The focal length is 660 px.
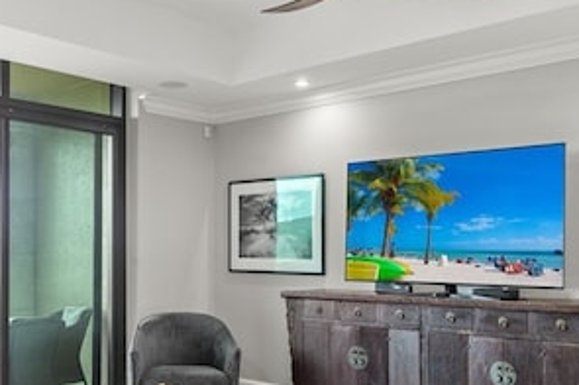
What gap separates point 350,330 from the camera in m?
4.39

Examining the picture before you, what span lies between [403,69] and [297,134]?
113 cm

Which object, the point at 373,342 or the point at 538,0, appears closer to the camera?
the point at 538,0

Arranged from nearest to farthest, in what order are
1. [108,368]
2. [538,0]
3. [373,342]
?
[538,0]
[373,342]
[108,368]

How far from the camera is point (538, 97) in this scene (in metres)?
4.26

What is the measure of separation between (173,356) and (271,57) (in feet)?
7.30

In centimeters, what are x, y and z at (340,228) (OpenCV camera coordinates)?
(39, 29, 512)

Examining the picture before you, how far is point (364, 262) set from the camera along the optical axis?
15.9 feet

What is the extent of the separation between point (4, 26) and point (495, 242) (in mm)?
3166

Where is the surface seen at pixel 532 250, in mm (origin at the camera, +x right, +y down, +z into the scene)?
(1473, 362, 4067)

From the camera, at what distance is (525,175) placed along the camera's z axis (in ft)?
13.5

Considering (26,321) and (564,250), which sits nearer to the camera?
(564,250)

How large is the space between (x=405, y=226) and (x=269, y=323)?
1.56 metres

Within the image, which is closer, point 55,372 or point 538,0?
point 538,0

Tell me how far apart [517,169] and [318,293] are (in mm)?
1517

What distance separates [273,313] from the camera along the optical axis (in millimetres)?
5491

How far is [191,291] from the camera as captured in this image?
18.9ft

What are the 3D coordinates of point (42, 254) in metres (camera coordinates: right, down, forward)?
(-1.85, 0.47, 4.85)

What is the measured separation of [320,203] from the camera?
522 cm

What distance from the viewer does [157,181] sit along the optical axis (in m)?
5.54

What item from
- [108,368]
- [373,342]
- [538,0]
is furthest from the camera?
[108,368]

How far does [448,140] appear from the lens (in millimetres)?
4629

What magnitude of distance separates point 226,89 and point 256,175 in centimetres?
88
